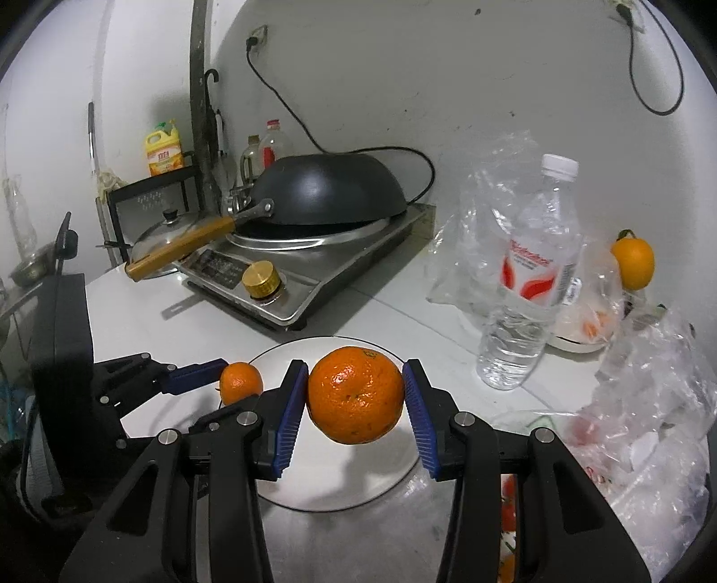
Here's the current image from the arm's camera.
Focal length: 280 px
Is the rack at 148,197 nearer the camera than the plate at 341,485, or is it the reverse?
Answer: The plate is closer.
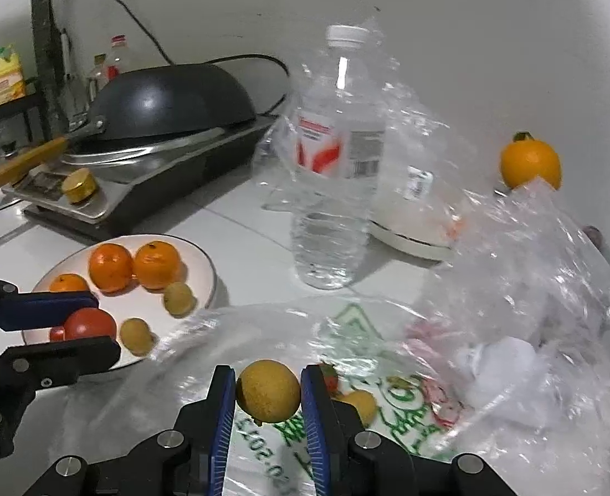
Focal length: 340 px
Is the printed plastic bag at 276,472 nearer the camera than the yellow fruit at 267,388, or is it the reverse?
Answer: The yellow fruit is closer.
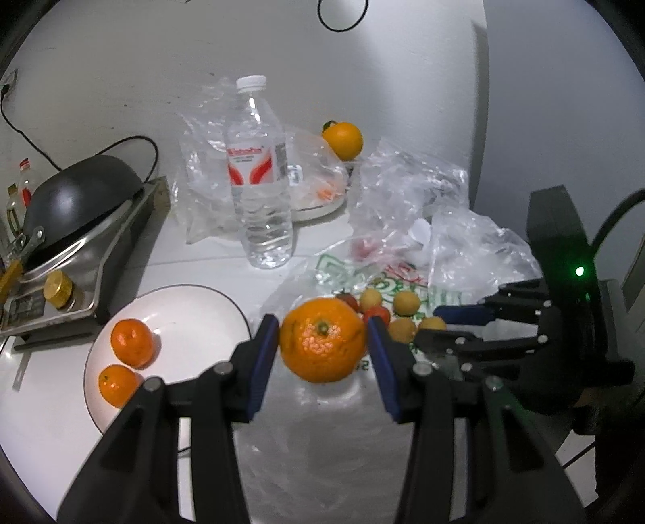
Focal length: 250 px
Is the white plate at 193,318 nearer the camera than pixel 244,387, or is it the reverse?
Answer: Pixel 244,387 is closer.
